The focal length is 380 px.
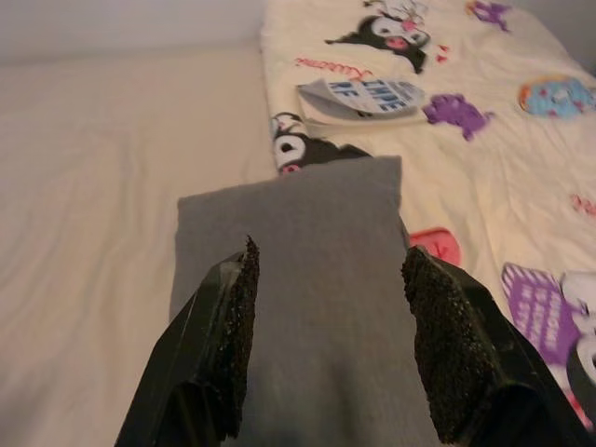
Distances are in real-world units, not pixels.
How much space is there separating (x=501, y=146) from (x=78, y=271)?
2.089 feet

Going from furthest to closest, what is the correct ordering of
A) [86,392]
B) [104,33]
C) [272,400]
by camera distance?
[104,33], [86,392], [272,400]

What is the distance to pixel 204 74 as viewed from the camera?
0.802 meters

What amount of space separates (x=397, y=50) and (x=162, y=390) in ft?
2.699

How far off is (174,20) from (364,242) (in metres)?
0.761

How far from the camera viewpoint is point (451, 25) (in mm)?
816

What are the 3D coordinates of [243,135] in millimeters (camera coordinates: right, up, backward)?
(-97, 150, -658)

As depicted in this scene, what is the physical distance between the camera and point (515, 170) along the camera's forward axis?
0.547 meters

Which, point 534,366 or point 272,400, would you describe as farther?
point 272,400

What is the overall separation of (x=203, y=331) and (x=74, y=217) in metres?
0.568

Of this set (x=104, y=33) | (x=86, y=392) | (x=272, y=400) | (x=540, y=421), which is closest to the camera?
(x=540, y=421)

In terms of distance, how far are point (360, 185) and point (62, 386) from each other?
15.23 inches

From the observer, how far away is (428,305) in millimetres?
94

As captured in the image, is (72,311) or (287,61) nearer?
(72,311)

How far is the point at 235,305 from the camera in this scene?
8.3 cm

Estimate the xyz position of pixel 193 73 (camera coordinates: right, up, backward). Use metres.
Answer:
(-0.229, 0.321, -0.810)

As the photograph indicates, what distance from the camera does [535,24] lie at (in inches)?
33.25

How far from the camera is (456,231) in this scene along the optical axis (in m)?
0.466

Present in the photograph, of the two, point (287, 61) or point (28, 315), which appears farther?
point (287, 61)

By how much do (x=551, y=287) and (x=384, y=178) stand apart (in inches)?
8.79

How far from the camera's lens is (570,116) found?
0.626 metres

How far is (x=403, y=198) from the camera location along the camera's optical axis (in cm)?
50.0

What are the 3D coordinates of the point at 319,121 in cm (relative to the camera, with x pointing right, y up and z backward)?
(3.4, 16.3, -61.5)
